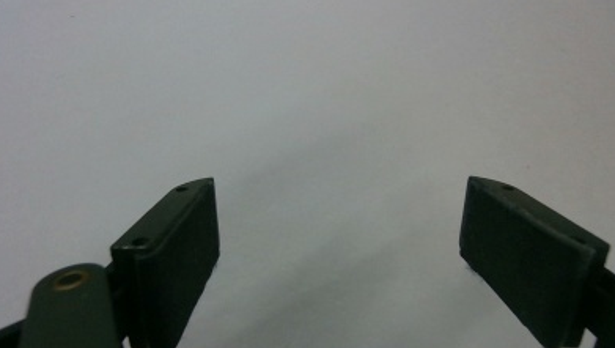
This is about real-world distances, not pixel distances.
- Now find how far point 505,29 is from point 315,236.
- Roughly 18.0cm.
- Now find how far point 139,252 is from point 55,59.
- Roughly 21.9cm.
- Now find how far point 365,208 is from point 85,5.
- Roughly 25.5cm.
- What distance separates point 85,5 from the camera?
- Close to 25.1cm.
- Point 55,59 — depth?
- Maybe 21.8cm.
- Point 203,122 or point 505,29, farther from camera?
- Point 505,29, it's more distant.
